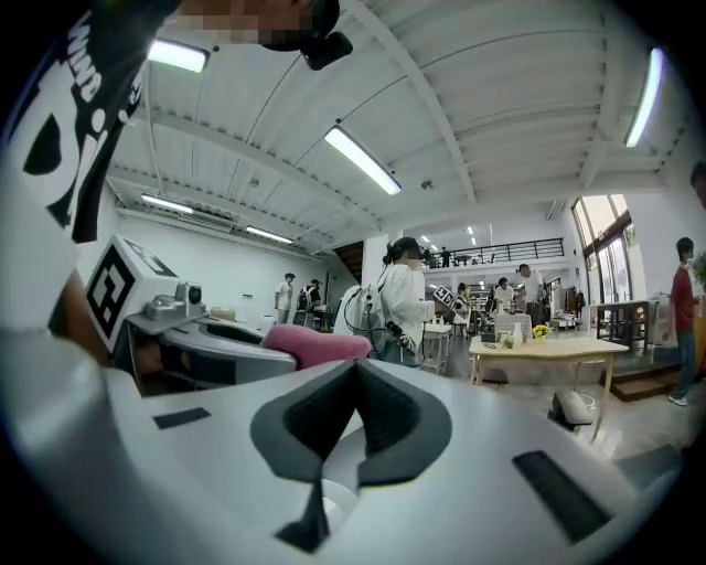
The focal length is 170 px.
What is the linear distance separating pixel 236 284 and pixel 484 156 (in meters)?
5.803

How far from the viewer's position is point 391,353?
0.812 m

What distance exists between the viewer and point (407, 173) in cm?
210.9

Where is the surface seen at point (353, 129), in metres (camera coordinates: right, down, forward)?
(-0.017, -1.652, 1.477)

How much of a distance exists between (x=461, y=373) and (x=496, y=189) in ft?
9.770

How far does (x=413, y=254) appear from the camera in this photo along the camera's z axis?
111.4 cm

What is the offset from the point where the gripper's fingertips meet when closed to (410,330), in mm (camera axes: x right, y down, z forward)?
(312, 229, 755)

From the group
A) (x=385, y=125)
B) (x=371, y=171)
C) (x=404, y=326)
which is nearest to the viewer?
(x=404, y=326)

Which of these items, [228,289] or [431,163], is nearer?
[431,163]

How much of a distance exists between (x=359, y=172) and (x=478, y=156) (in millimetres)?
1637

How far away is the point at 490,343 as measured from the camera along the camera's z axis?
1255 mm

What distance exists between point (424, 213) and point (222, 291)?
5217mm

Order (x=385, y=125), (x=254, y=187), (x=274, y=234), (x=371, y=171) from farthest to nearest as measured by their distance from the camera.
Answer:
(x=274, y=234)
(x=254, y=187)
(x=371, y=171)
(x=385, y=125)

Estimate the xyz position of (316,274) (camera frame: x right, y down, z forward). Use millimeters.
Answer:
(-1279, -152, 5363)

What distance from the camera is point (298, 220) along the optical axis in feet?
12.229

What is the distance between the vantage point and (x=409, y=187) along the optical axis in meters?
2.384

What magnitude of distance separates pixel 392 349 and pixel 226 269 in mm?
4843

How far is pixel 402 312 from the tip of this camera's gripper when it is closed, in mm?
797

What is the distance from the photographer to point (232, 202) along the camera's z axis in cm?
283.9

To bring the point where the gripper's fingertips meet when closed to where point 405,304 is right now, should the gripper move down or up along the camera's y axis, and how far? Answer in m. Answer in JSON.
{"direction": "down", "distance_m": 0.078}

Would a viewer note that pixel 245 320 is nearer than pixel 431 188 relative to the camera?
No

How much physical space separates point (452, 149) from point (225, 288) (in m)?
5.485

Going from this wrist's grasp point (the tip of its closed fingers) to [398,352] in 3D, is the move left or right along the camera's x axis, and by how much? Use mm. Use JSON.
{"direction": "right", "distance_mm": 232}

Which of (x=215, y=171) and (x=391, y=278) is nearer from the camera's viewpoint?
(x=391, y=278)

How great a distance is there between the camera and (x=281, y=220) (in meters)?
3.673

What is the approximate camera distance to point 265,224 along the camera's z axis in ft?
11.670

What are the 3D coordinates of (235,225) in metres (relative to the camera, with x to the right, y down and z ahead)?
(-3.218, -1.433, 3.809)
